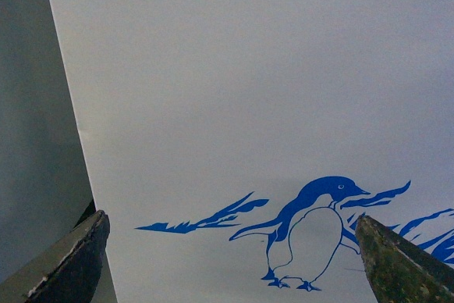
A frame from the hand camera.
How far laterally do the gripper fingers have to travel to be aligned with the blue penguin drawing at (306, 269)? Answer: The side-to-side move that centers the gripper on the blue penguin drawing at (306, 269) is 7.8 centimeters right.
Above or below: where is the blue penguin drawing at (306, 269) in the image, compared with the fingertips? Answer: In the image, the blue penguin drawing at (306, 269) is below the fingertips.
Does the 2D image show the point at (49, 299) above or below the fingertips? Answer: In the 2D image, the point at (49, 299) is below the fingertips.
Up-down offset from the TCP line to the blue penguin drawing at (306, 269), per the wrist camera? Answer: Viewed through the wrist-mounted camera, the blue penguin drawing at (306, 269) is displaced vertically from the gripper's boresight by 14.4 centimeters down.
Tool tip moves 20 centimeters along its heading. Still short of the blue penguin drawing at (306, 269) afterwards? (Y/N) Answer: N.
